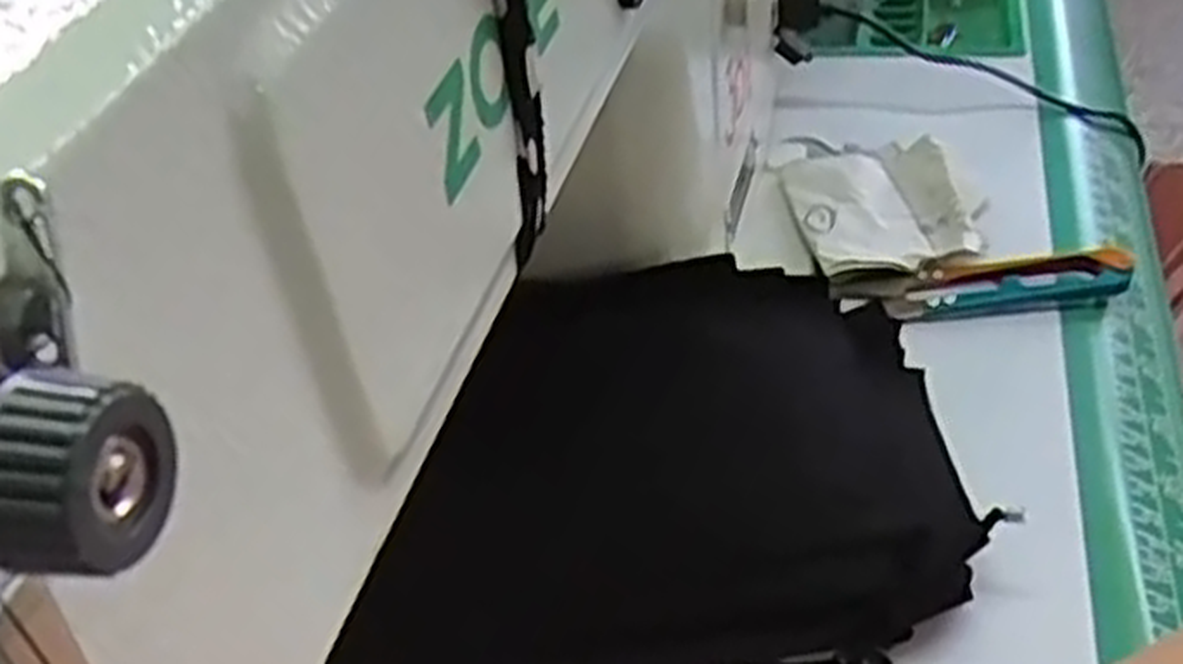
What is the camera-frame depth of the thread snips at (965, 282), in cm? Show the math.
Opposite edges: (833, 297), (1134, 269)
Physical size parallel to the image plane ~ 10.0 cm
Size in the image = sqrt((1134 - 833)**2 + (297 - 269)**2) = 302 px
Focal length ~ 1240 px
Distance from the camera = focal length * physical size / size in the image = 1240 * 10.0 / 302 = 41.1 cm
